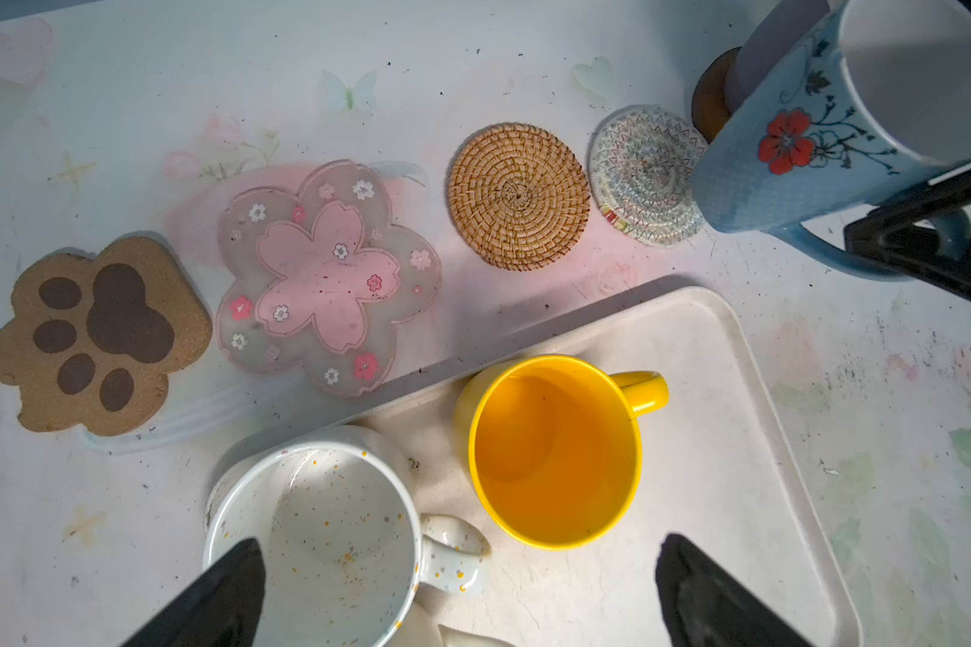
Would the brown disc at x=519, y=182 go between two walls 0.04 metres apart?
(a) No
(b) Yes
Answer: a
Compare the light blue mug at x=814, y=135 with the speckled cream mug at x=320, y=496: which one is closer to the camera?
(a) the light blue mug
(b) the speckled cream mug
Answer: a
